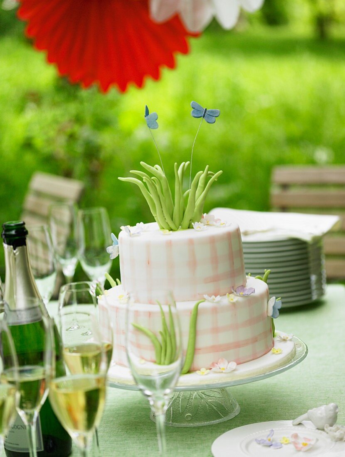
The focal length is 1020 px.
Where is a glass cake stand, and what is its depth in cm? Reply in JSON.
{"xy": [212, 395], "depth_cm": 148.9}
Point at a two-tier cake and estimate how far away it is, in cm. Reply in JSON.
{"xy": [190, 274], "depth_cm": 142.3}
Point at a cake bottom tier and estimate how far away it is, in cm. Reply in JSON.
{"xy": [212, 327], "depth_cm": 141.0}
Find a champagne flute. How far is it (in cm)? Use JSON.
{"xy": [64, 237], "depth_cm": 195.8}
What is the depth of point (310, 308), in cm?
196.8
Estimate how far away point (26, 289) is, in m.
1.405
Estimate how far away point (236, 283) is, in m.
1.462
